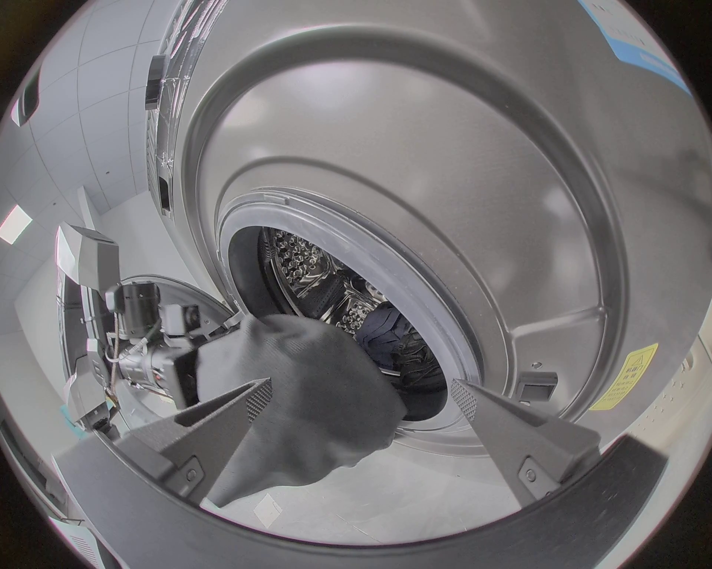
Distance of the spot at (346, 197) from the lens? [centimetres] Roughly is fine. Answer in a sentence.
In camera coordinates, the spot at (346, 197) has a depth of 8 centimetres.
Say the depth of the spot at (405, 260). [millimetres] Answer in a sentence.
Along the camera's viewing axis, the spot at (405, 260) is 77 millimetres out.
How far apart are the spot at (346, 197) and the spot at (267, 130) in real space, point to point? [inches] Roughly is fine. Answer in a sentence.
The straight-line distance between the spot at (346, 197) and the spot at (267, 130) is 2 inches.
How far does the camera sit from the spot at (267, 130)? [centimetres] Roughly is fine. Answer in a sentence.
From the viewpoint of this photo, the spot at (267, 130) is 7 centimetres away.
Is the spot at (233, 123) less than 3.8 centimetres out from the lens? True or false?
false
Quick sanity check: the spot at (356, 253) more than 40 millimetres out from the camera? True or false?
true
